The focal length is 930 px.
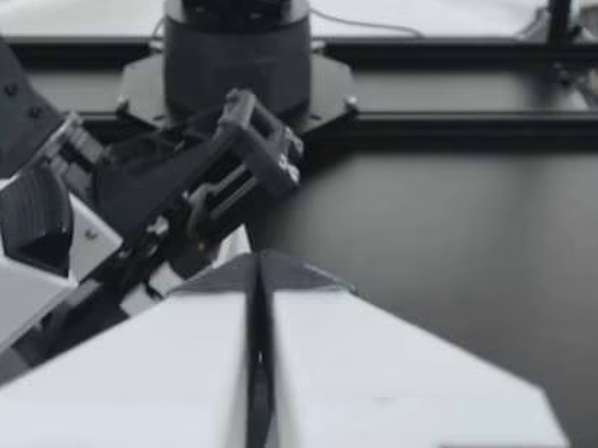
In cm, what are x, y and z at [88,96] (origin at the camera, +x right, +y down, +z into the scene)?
(-18.8, -11.4, 82.6)

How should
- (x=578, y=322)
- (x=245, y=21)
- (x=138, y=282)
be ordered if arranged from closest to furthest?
(x=138, y=282), (x=578, y=322), (x=245, y=21)

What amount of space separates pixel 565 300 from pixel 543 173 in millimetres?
161

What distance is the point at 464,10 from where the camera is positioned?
0.96 metres

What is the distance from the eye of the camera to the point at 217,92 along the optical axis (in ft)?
2.38

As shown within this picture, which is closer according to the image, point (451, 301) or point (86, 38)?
point (451, 301)

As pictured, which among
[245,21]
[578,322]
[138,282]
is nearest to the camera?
[138,282]

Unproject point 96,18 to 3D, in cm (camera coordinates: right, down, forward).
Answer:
(-21.4, -21.8, 97.7)

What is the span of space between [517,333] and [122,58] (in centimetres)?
50.4

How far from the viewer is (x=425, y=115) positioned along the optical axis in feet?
2.53

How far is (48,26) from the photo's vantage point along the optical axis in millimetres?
960

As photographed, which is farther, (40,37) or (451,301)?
(40,37)

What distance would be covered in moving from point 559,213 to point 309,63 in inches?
9.13

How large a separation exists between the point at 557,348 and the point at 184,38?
362mm

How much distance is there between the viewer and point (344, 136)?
2.515 ft

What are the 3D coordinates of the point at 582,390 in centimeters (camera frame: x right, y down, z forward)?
(15.8, 9.3, 52.3)

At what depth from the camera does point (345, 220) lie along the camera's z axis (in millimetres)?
664

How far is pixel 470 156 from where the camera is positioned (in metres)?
0.75

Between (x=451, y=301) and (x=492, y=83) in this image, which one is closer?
(x=451, y=301)

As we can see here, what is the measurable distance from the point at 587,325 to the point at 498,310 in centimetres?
5.3

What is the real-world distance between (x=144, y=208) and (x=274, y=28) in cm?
40.4

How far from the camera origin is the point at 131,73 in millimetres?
810

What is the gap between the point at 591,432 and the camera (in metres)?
0.50
